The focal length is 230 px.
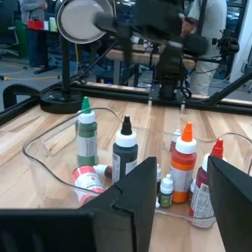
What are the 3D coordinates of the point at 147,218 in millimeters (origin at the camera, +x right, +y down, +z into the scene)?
(8, 33, 79)

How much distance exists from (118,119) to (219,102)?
0.37 m

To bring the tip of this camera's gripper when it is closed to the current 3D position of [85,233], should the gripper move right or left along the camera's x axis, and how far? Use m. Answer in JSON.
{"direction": "left", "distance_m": 0.035}

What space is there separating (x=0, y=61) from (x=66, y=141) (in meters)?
4.97

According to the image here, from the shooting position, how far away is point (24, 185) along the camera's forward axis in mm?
363

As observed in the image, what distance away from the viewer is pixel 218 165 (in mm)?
88

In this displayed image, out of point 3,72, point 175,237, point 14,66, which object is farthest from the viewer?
point 14,66

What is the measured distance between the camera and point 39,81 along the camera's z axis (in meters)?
3.85

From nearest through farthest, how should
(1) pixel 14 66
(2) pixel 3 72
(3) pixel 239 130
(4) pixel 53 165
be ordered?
(4) pixel 53 165, (3) pixel 239 130, (2) pixel 3 72, (1) pixel 14 66

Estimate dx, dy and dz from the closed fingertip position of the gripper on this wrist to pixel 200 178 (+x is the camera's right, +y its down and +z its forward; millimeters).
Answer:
(65, 45, 165)

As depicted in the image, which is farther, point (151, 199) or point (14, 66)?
point (14, 66)

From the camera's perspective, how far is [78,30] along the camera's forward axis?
0.55 meters

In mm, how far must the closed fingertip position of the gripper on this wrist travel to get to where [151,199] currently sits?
29

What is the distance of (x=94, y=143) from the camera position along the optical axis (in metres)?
0.39

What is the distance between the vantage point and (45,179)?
37.8 centimetres

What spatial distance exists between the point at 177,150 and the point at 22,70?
463.1cm

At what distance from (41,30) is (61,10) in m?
3.94

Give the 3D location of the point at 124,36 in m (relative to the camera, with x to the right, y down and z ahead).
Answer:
(-0.001, -0.137, 0.355)

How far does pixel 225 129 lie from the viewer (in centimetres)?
60.4

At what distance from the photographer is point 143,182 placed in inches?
3.05

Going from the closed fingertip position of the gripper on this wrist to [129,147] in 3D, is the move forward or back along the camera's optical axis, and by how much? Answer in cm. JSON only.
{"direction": "forward", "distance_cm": 20.0}

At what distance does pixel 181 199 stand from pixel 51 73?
4387 mm

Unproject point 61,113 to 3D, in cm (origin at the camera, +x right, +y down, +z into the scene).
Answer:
(-16.6, -3.4, 63.7)

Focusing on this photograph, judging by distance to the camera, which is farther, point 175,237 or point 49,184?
point 49,184

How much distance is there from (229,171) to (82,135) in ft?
1.05

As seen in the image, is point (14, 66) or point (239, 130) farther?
point (14, 66)

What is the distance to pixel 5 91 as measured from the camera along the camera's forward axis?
2.267 feet
